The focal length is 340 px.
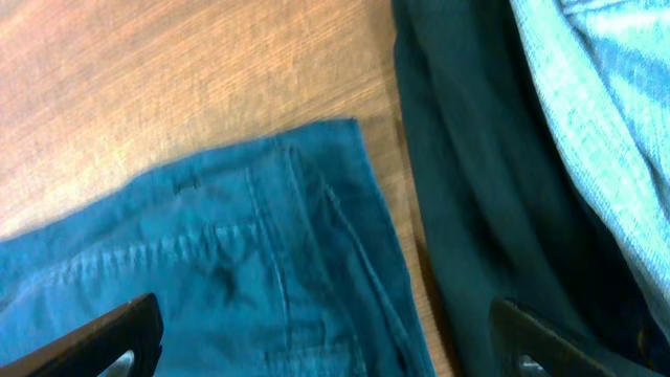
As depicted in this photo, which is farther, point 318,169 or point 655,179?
point 318,169

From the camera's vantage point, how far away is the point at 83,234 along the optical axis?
0.707 feet

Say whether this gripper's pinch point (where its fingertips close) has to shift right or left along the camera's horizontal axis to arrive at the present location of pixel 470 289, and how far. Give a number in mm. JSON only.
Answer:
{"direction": "right", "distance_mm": 56}

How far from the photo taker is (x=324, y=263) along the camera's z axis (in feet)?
0.537

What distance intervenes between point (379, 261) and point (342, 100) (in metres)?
0.085

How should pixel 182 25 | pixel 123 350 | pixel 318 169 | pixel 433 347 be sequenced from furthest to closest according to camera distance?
1. pixel 182 25
2. pixel 318 169
3. pixel 433 347
4. pixel 123 350

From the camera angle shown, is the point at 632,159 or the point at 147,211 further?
the point at 147,211

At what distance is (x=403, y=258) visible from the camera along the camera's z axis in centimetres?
15.8

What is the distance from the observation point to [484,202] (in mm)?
130

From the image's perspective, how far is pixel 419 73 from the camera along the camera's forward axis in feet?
0.505

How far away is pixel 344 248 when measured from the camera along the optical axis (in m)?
0.163

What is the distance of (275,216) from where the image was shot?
17.1 cm

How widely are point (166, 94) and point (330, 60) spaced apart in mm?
109

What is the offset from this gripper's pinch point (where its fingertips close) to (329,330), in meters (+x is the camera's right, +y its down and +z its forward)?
(-0.001, 0.032, 0.064)

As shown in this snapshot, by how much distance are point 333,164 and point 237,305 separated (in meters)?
0.087

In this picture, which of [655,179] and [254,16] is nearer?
[655,179]

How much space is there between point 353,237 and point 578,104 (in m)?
0.101

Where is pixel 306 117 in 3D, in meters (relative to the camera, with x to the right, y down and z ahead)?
(-0.014, -0.038, 0.184)

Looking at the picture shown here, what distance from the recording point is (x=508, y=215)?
4.90 inches

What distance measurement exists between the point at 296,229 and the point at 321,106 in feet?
0.221

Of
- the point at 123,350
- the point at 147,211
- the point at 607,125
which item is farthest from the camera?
the point at 147,211

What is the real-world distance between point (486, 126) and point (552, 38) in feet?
0.113

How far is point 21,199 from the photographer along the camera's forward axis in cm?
23.8

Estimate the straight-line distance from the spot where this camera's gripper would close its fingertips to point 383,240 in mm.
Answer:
71

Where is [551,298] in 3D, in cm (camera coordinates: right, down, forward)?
(7.7, 3.9, 11.8)

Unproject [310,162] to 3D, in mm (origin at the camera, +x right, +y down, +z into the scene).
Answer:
(-11, -13, 174)

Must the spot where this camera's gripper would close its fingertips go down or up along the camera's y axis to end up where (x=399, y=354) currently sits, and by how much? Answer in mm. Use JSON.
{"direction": "down", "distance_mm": 39}
